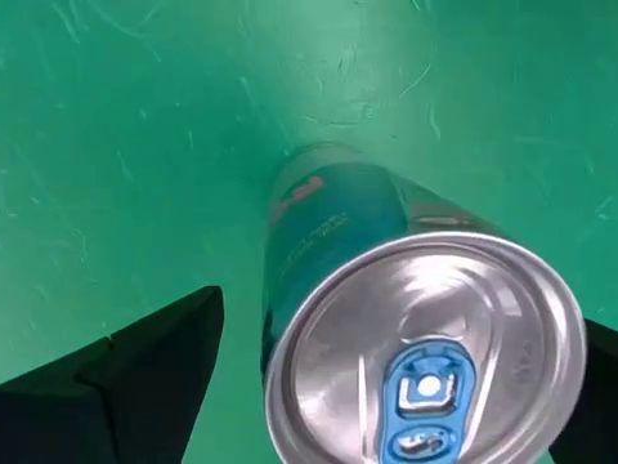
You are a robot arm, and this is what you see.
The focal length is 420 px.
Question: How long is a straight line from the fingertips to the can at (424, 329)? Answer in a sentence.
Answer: That's about 42 mm.

